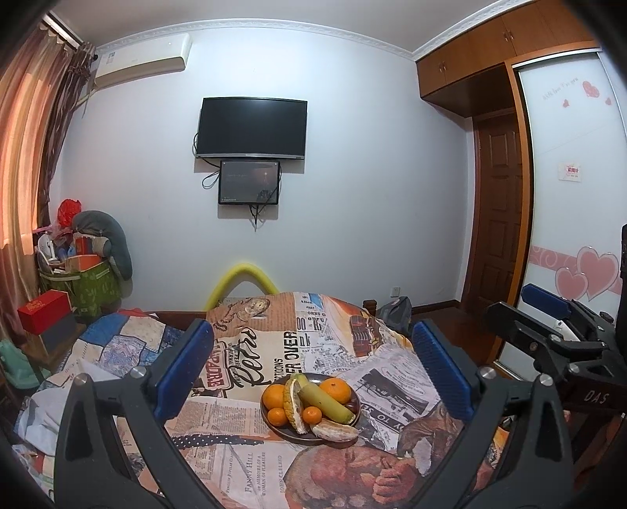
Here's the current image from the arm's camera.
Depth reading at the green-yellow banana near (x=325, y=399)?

I'd say 373 mm.

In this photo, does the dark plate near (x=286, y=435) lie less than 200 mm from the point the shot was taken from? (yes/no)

No

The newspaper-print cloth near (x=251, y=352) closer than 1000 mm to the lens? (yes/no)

Yes

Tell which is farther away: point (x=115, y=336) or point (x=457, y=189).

Point (x=457, y=189) is further away.

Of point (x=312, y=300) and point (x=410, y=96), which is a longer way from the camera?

Looks like point (x=410, y=96).

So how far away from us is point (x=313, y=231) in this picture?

Close to 1732 mm.

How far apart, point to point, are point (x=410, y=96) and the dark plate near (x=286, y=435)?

approx 2400 mm

